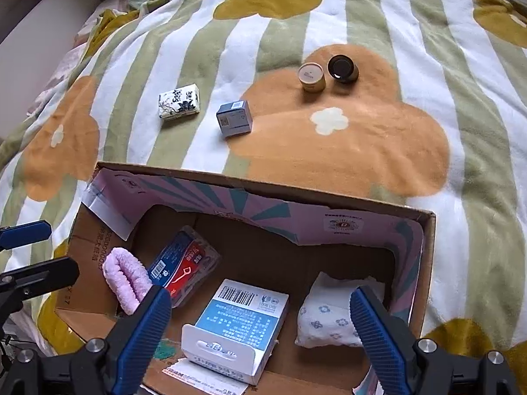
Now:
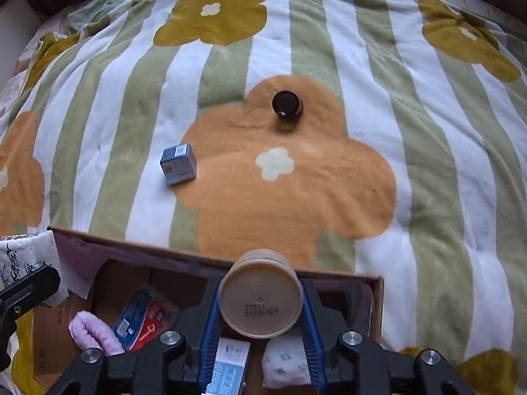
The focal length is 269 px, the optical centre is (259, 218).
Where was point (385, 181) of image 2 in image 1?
[438, 143]
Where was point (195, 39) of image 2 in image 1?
[254, 13]
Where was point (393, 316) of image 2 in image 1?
[442, 283]
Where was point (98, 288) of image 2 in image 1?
[139, 231]
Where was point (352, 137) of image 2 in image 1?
[406, 102]
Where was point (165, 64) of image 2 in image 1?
[225, 33]
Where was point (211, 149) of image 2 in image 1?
[267, 108]
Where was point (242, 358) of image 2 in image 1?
[278, 310]
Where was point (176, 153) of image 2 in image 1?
[233, 107]
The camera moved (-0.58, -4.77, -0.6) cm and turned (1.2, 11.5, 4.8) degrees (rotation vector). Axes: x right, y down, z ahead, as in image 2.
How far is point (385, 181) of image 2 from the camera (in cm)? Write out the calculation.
Match in image 1: (438, 143)
Lens distortion: too large to triangulate
Depth by eye ≈ 27.7 cm
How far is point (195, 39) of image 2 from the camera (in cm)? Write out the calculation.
Match in image 1: (254, 13)
Lens distortion: too large to triangulate
Depth by eye ≈ 41.2 cm
